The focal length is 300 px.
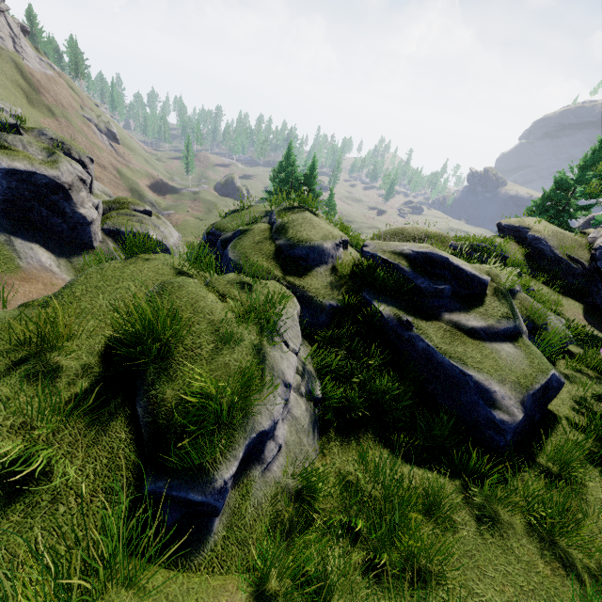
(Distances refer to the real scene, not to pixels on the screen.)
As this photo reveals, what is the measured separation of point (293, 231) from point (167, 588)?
771 centimetres

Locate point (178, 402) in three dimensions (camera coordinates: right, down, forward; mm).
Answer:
(-1489, 1227, 3652)

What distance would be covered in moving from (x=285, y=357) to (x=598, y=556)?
5405 mm

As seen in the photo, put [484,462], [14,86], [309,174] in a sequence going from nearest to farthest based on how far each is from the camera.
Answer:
1. [484,462]
2. [309,174]
3. [14,86]

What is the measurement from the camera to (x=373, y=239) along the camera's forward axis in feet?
55.5

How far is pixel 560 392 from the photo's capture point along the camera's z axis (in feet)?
26.7

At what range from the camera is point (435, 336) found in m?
6.89

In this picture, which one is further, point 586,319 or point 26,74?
point 26,74

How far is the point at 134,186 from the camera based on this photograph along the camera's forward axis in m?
67.6

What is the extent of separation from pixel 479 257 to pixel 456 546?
1354 cm

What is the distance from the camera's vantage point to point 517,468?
565 cm

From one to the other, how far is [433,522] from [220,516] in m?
3.24

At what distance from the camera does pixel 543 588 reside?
12.7ft

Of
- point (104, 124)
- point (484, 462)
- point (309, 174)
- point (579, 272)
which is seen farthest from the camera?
point (104, 124)

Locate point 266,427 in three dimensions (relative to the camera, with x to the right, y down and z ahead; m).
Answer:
(-0.48, 1.76, 4.20)

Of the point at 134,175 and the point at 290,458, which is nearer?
the point at 290,458

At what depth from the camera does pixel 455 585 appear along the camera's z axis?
360cm

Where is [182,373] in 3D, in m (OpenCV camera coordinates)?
(-1.43, 0.87, 3.61)

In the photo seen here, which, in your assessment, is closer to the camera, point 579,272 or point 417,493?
point 417,493

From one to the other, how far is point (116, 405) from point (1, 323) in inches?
76.8

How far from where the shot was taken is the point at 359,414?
6441 millimetres

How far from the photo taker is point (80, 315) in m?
4.42

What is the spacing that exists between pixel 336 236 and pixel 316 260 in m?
1.37
